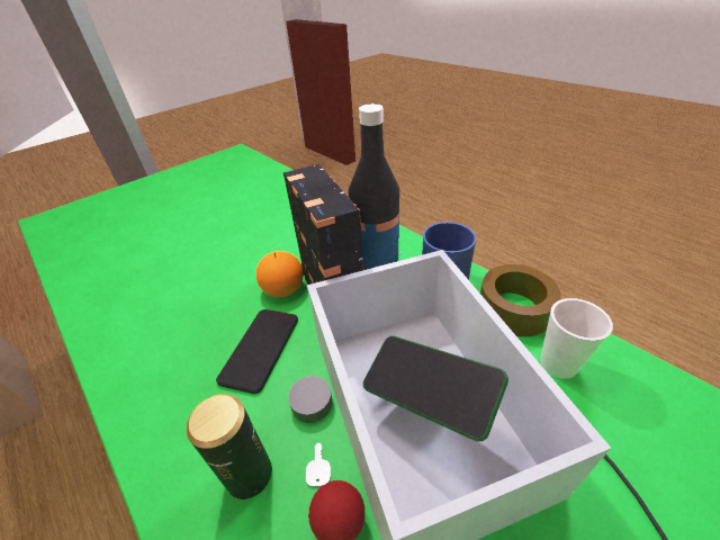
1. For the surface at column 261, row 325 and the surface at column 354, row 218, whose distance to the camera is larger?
surface at column 261, row 325
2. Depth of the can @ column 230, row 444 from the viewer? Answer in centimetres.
33.8
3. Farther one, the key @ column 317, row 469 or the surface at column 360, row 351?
surface at column 360, row 351
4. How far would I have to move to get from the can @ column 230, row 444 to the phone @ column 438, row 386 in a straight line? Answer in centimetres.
21.4
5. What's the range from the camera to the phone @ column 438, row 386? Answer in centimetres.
40.3
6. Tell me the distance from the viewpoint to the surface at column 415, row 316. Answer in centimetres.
59.8
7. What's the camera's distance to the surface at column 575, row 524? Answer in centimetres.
37.9
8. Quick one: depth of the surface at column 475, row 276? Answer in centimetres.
66.9
